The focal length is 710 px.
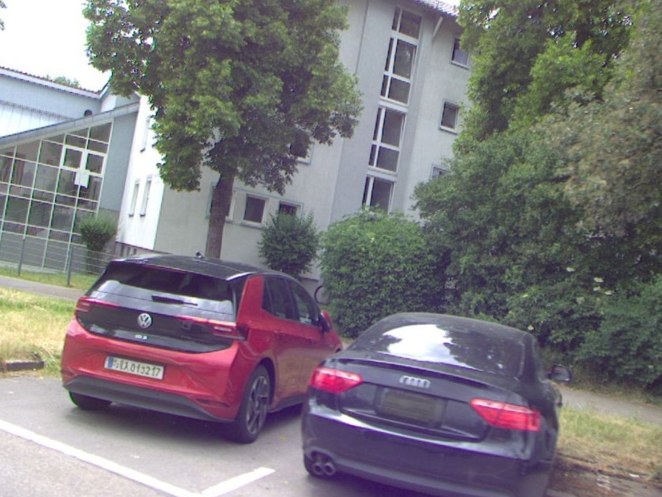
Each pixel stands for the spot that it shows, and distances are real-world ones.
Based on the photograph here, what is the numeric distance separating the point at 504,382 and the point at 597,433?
4.89 m

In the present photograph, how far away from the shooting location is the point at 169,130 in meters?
17.8

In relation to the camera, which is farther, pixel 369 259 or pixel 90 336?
pixel 369 259

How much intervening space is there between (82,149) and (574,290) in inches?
976

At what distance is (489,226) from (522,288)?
1.57 metres

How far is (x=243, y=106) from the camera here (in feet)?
61.1

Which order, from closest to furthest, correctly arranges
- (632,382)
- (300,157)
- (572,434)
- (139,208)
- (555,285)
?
1. (572,434)
2. (632,382)
3. (555,285)
4. (300,157)
5. (139,208)

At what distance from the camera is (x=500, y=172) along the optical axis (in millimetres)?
16298

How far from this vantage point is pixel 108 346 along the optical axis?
230 inches

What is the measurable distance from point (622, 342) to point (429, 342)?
941 centimetres

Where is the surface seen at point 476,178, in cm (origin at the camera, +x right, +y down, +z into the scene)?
(337, -153, 1625)

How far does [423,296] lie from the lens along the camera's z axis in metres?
16.4

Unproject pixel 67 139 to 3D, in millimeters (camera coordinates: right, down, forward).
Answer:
(-12863, -5097, 35460)

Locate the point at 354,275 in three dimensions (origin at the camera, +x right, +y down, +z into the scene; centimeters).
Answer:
(56, 62, 1650)

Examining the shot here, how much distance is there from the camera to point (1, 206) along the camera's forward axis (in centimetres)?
3111

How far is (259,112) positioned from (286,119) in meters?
3.87

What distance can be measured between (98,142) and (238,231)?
10771 mm

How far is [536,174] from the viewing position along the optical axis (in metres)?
14.6

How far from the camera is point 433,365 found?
15.7 ft

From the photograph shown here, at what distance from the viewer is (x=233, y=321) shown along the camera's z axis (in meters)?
5.86

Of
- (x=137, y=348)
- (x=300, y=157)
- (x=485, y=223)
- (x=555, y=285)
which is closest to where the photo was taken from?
(x=137, y=348)

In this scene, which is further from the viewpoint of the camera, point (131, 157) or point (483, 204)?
point (131, 157)

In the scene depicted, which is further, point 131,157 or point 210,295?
point 131,157
